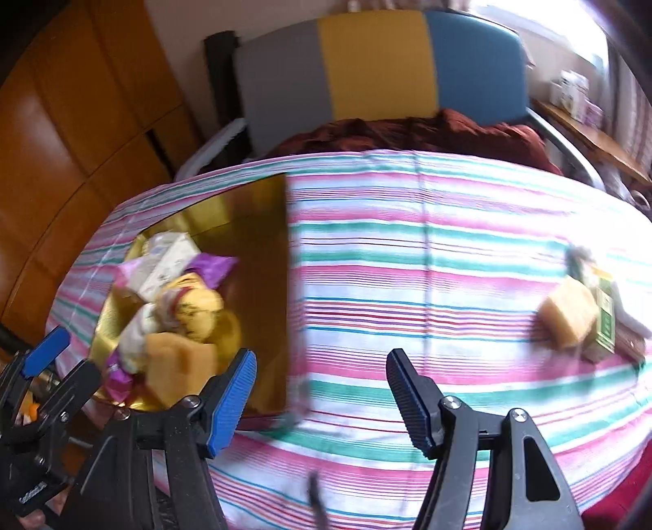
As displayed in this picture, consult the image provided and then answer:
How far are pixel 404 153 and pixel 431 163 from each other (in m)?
0.05

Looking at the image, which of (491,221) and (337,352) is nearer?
(337,352)

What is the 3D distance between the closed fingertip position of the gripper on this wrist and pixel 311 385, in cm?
7.7

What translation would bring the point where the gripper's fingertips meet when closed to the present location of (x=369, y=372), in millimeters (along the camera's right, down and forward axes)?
(38, 33, 58)

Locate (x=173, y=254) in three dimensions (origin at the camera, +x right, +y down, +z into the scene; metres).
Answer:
(-0.183, -0.037, 0.272)

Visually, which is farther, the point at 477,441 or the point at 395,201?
the point at 395,201

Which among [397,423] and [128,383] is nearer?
[397,423]

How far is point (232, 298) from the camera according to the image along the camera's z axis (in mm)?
265

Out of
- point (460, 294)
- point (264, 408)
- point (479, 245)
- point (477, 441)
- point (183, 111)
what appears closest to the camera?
point (477, 441)

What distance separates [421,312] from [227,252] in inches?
9.64

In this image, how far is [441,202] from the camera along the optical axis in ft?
0.94

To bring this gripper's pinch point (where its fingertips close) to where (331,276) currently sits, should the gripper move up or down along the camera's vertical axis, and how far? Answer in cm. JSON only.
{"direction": "up", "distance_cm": 4.4}

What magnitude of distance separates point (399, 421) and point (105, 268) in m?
0.62

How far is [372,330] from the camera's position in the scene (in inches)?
8.23

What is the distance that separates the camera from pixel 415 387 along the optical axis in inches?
3.24

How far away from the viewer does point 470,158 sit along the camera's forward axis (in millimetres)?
337

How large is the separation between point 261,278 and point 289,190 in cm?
10.3

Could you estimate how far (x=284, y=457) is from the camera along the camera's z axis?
15.8 centimetres

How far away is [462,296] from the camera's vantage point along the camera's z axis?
0.21 m

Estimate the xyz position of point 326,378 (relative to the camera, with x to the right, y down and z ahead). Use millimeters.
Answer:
(5, 75, 192)

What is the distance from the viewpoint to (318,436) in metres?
0.17

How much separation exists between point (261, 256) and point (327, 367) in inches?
6.19

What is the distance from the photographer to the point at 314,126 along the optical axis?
82.7 centimetres

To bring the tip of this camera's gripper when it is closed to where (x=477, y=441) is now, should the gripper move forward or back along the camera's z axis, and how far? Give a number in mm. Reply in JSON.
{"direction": "back", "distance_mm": 77}

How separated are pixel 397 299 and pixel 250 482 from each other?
0.673ft

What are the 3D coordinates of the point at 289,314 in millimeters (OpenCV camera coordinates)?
(-22, 21, 175)

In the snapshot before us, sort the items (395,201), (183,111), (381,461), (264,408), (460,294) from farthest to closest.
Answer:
(183,111)
(395,201)
(460,294)
(264,408)
(381,461)
